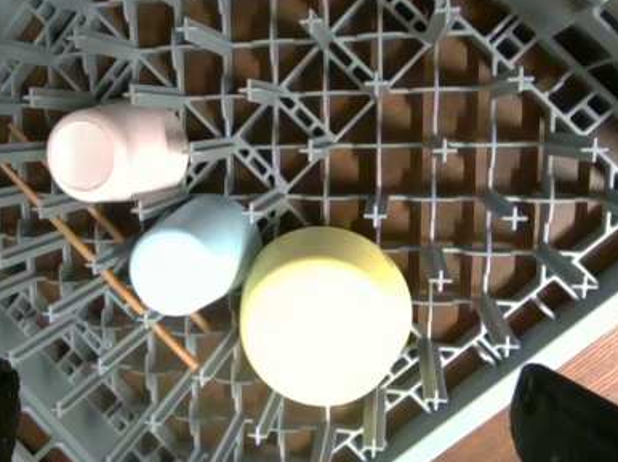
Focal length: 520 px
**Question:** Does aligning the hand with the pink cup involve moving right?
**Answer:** No

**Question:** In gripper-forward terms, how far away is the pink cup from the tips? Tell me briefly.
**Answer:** The pink cup: 0.230 m.

